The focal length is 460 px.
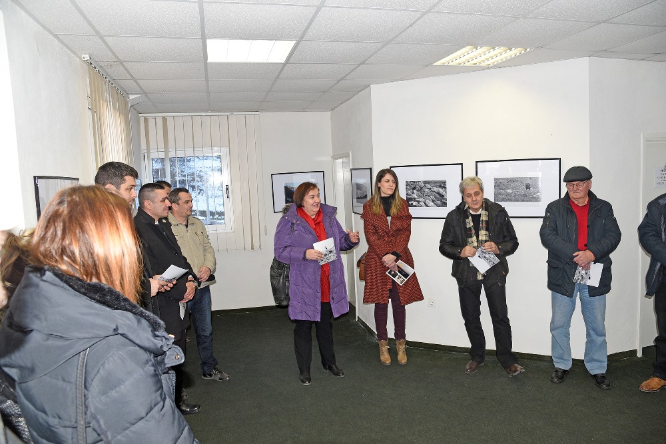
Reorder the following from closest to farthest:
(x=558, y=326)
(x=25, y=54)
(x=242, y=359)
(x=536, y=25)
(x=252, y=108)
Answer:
(x=25, y=54) → (x=536, y=25) → (x=558, y=326) → (x=242, y=359) → (x=252, y=108)

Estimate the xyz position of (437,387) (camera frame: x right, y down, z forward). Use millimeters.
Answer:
(917, 1443, 4051)

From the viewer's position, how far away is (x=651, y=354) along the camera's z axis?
4.63 m

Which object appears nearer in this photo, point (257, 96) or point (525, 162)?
point (525, 162)

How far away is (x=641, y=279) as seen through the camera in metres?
4.61

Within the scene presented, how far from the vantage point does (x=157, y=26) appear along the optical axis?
3033 mm

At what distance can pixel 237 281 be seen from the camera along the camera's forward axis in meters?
7.03

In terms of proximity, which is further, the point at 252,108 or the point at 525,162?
the point at 252,108

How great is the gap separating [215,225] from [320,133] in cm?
213

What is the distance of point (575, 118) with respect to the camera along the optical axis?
4332 mm

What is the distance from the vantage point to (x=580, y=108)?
4.30 metres

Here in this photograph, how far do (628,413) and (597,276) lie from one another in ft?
3.41

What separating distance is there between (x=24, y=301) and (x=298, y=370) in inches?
145

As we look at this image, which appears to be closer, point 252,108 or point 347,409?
point 347,409

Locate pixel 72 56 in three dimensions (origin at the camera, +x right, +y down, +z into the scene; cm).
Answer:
(-194, -123, 345)

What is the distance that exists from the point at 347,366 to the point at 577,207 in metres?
2.58

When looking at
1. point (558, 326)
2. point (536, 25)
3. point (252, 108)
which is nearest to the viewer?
point (536, 25)

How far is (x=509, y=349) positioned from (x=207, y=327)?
2.79 metres

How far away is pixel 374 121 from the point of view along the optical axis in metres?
5.20

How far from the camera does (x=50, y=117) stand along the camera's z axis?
2900mm

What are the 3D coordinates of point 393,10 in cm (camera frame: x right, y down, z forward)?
(38, -132, 290)

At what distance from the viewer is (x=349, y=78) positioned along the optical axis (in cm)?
490

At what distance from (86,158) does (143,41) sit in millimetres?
1008
